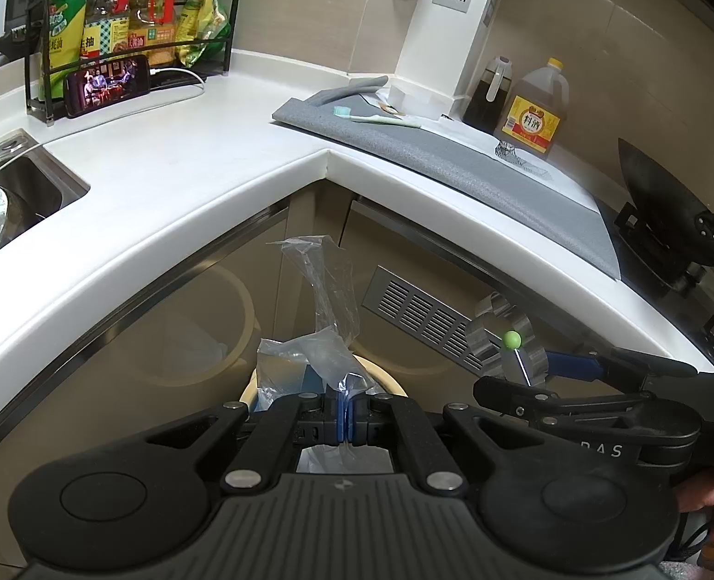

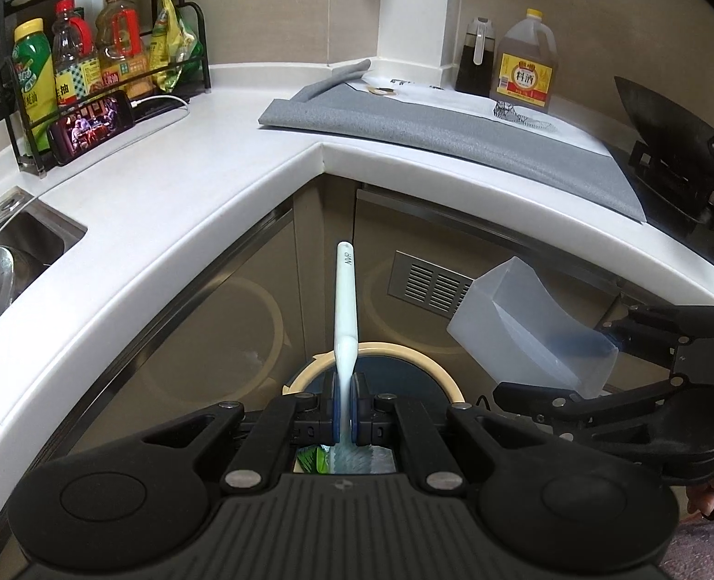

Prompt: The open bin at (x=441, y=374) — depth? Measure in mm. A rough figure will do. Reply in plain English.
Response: That's 493 millimetres.

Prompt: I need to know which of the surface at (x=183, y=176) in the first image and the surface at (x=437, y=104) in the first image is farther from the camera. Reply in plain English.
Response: The surface at (x=437, y=104) in the first image is more distant.

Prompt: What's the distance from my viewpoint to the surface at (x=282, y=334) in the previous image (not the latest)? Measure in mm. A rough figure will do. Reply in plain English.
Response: Roughly 580 millimetres from the viewpoint.

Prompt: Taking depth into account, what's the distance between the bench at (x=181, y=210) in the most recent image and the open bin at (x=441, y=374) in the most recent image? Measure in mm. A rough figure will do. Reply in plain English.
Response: Just about 410 millimetres.

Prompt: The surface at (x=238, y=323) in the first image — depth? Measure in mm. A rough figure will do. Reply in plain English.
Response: I'd say 409 millimetres.

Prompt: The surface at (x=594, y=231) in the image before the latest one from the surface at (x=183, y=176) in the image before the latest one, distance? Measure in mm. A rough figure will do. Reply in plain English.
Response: 516 millimetres

